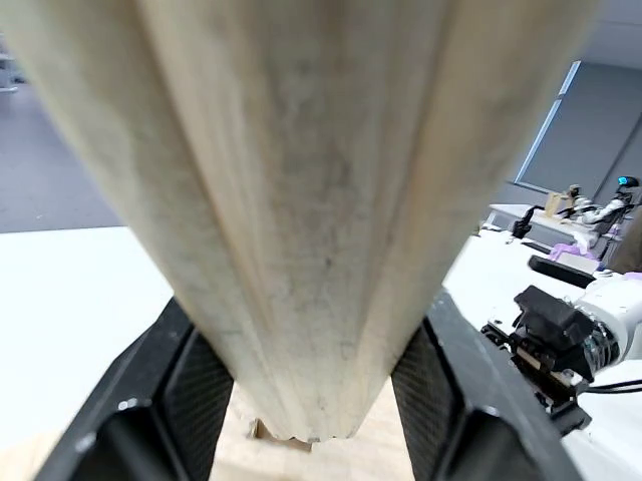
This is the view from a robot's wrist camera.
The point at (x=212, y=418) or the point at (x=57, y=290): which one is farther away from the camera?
The point at (x=57, y=290)
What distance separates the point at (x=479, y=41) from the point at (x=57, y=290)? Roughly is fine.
0.35 m
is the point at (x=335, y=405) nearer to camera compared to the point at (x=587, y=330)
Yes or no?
Yes
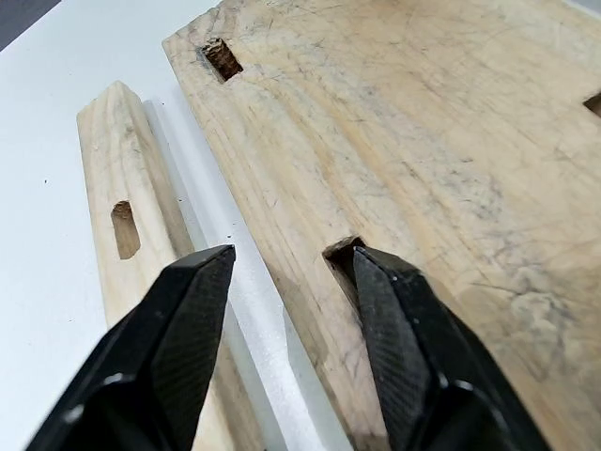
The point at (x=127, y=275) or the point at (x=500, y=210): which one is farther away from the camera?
The point at (x=127, y=275)
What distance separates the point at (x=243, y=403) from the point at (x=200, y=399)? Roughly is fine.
0.03 m
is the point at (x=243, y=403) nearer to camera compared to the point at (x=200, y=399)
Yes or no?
No
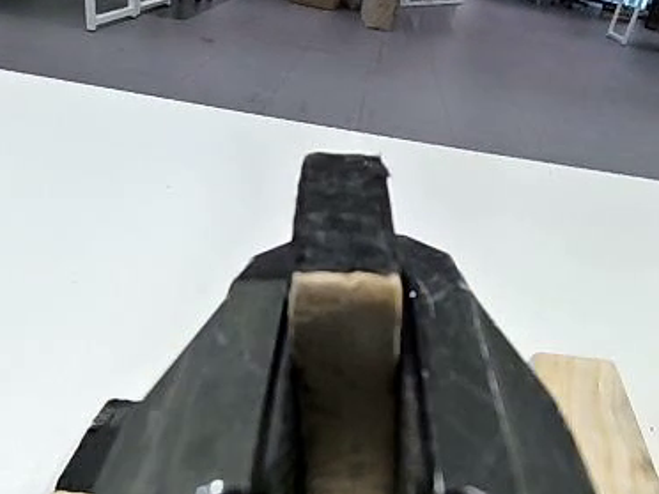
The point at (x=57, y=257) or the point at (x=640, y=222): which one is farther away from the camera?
The point at (x=640, y=222)
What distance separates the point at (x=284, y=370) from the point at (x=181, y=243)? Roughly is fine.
0.24 m
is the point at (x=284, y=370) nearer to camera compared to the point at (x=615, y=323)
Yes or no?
Yes
